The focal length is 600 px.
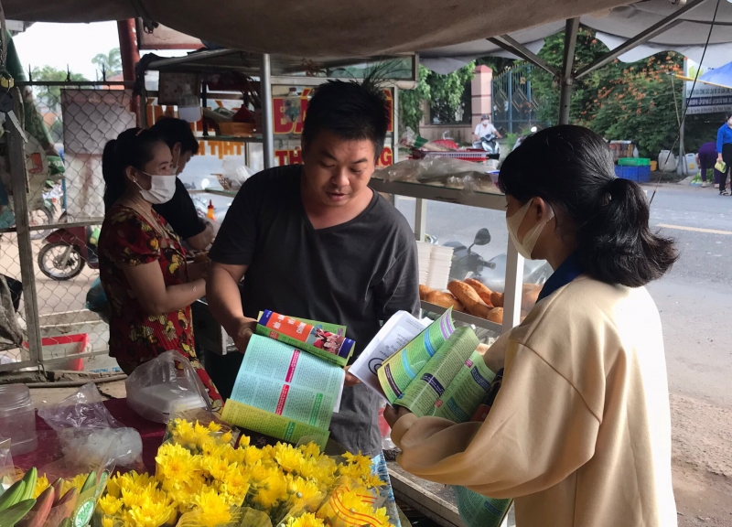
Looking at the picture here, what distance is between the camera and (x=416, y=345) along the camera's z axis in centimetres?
123

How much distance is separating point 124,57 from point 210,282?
18.2 feet

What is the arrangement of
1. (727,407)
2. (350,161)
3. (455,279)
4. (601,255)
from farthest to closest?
(727,407) → (455,279) → (350,161) → (601,255)

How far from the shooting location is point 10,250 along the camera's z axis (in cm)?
1005

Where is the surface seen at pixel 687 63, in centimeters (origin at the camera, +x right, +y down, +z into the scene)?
(723, -449, 1341)

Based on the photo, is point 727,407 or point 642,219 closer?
point 642,219

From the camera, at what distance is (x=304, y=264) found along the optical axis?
5.70 ft

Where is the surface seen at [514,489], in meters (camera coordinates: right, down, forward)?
(0.27, 0.41, 1.08)

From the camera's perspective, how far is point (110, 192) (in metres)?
2.30

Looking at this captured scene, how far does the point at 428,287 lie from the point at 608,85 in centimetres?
1659

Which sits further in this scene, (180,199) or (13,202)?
(13,202)

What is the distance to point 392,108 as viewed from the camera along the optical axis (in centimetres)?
323

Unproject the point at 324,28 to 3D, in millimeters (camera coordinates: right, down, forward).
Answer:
(-127, -717, 1822)

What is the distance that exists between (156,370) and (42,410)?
289 millimetres

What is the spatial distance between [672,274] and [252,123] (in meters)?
6.00

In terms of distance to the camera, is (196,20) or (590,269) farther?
(196,20)

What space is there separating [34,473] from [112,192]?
1675 mm

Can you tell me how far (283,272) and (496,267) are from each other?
132 cm

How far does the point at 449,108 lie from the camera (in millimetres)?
19000

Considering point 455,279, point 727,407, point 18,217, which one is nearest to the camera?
point 455,279

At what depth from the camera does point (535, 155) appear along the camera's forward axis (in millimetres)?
1174

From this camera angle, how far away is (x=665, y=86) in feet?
51.8

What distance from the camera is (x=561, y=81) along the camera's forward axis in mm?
3539
